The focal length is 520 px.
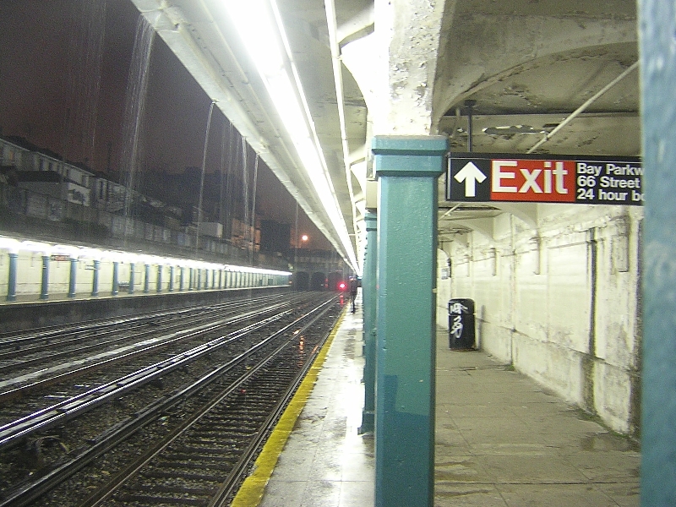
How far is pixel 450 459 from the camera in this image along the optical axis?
5293 mm

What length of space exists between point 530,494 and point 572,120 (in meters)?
4.02

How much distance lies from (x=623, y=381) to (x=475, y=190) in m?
3.53

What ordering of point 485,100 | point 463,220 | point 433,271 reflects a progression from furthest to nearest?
1. point 463,220
2. point 485,100
3. point 433,271

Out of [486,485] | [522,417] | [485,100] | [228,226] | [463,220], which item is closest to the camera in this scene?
[486,485]

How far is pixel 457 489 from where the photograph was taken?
14.8 ft

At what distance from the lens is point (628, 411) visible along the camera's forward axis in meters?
5.84

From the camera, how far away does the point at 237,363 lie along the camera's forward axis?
12.6 m

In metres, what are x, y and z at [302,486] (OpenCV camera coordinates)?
(-0.32, 2.10, 4.68)

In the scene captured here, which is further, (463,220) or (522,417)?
(463,220)

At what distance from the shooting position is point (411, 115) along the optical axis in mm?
3309

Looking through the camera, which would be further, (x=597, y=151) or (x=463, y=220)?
(x=463, y=220)

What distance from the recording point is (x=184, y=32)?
166 inches

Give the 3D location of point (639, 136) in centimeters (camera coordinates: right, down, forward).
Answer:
(365, -142, 627)

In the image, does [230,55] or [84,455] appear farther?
[84,455]

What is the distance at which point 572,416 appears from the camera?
689 centimetres

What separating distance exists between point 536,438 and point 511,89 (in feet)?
12.8

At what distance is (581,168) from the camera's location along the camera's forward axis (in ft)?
13.3

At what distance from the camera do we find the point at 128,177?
2771 inches

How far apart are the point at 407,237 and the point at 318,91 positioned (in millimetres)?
3181

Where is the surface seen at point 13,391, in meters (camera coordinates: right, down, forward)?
(-5.28, 2.25, 8.43)

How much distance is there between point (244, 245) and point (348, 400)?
230 ft

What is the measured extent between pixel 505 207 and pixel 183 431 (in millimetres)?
6089
